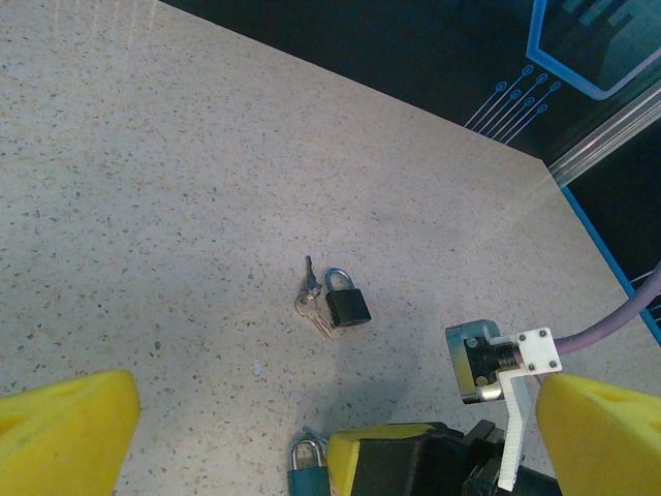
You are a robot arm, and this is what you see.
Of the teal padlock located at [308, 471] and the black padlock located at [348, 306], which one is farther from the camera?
The black padlock

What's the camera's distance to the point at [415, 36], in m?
About 0.546 m

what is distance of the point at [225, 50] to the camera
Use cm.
About 46.0 cm

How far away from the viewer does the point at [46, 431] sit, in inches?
About 2.6 in

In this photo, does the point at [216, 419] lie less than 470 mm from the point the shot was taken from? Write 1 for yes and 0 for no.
1

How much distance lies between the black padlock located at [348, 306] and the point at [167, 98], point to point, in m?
About 0.251 m

